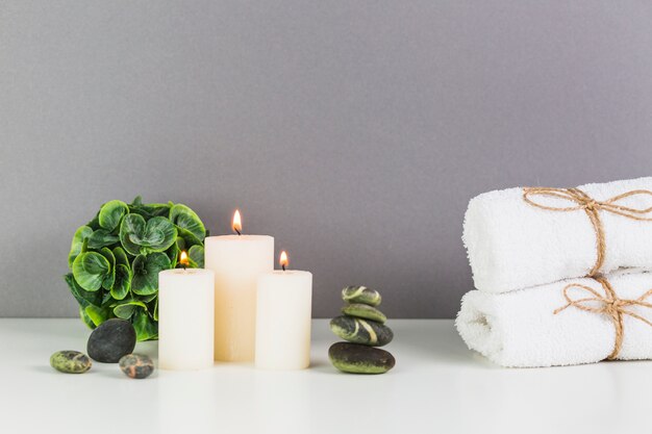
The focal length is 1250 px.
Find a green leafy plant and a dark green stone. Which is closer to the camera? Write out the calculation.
Green leafy plant: at (130, 260), depth ≈ 140.2 cm
Dark green stone: at (359, 358), depth ≈ 124.9 cm
Comparison: 124.9 < 140.2
Closer to the camera: dark green stone
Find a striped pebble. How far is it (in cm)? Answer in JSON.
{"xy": [361, 331], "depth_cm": 123.3}
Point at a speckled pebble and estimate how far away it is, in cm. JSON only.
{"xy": [70, 361], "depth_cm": 124.6}
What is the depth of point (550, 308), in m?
1.291
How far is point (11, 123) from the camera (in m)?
1.533
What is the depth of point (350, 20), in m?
1.546
